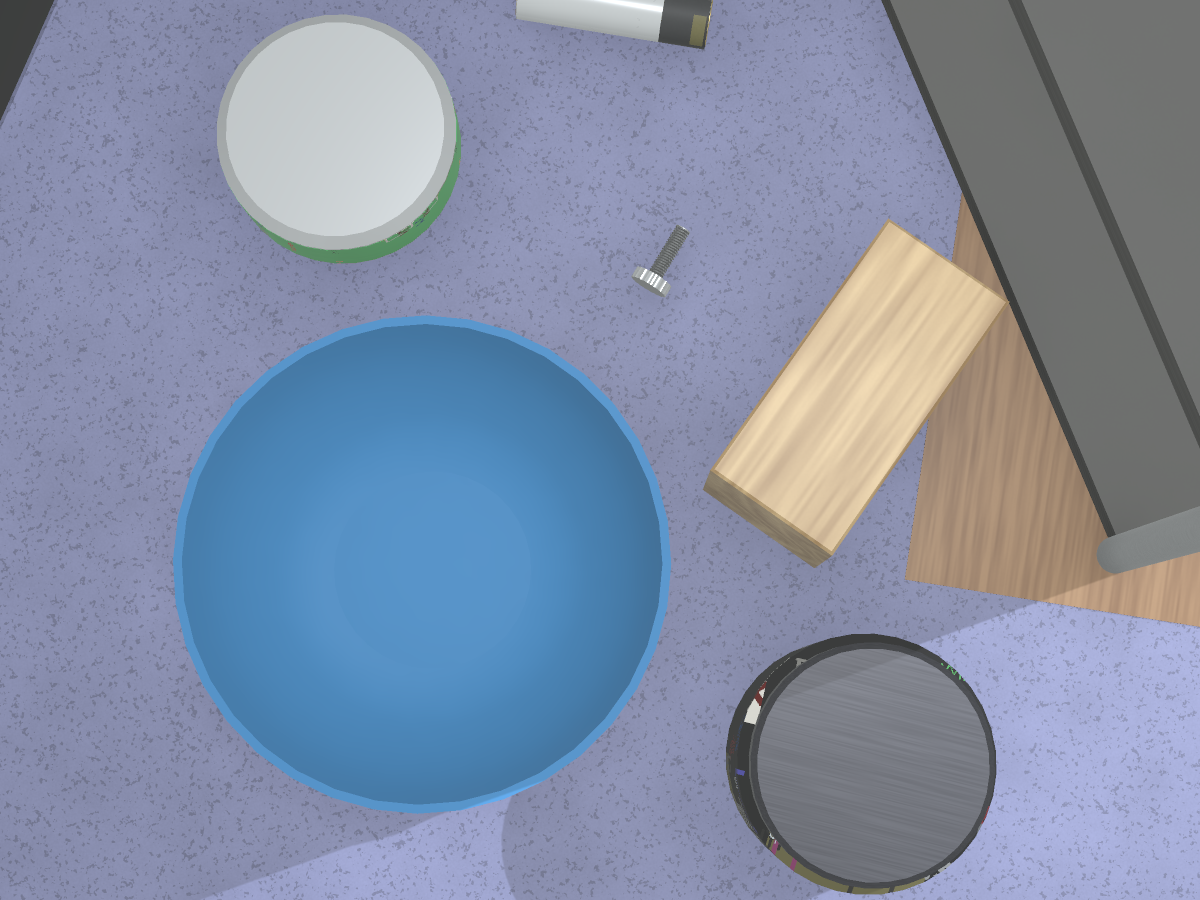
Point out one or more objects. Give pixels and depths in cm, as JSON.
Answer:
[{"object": "bowl", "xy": [422, 564], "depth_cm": 85.3}, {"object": "jar", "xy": [862, 763], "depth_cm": 74.1}]

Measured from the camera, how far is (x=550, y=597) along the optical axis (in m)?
0.850

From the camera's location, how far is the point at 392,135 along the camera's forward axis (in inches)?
32.99

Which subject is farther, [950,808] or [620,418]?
[620,418]

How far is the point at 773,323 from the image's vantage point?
0.865 m

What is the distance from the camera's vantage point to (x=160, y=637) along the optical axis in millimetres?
855

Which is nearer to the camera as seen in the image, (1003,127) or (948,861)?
(948,861)

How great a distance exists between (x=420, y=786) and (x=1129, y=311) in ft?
0.990

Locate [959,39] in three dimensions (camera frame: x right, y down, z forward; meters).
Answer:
(0.130, -0.148, 0.861)

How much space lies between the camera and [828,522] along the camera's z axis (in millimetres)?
783

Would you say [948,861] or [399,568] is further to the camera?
[399,568]

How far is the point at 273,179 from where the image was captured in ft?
2.744

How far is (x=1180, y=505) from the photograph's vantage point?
842mm

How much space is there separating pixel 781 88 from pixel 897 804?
27.9 centimetres

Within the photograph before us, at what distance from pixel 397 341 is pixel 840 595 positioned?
0.183 metres

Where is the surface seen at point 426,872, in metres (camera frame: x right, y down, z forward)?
(-0.062, 0.150, 0.845)

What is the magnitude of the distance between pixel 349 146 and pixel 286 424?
100 millimetres

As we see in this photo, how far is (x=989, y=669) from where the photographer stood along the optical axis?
0.851 meters
